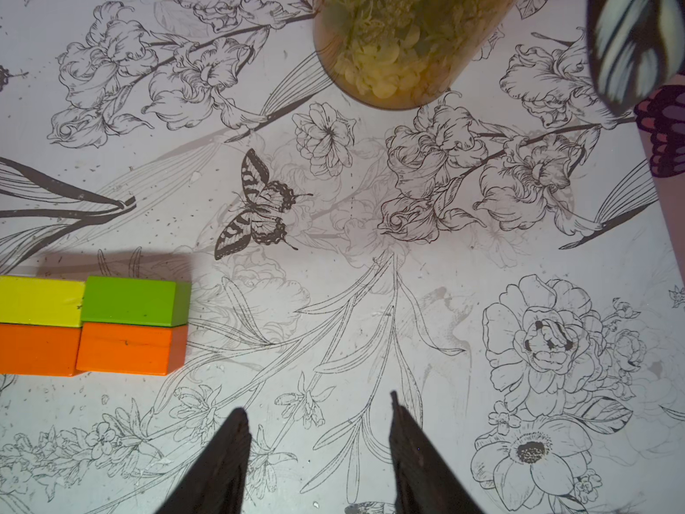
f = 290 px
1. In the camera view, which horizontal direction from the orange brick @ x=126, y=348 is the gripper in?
Right.
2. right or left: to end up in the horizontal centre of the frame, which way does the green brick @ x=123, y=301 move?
Right.
